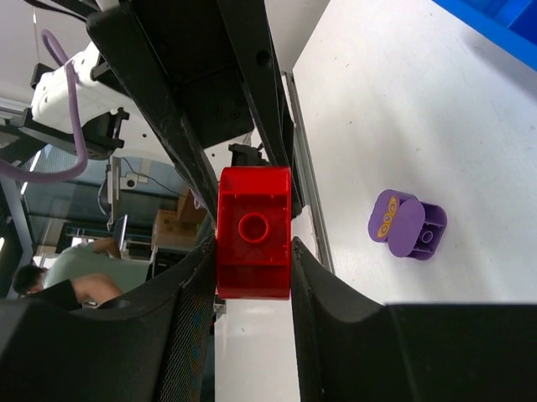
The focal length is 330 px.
Which is the shorter object by length in real life, the purple studded lego at <409, 224> or the red lego at <254, 196>? Return JSON.

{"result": "red lego"}

what's the camera-frame offset from the purple studded lego at <409, 224> to the red lego at <254, 196> (left/right, up/down, forward/back)? Answer in centimetres. Count right and down and forward as positive. Return JSON.

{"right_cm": -15.2, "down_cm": -2.3, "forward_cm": -20.7}

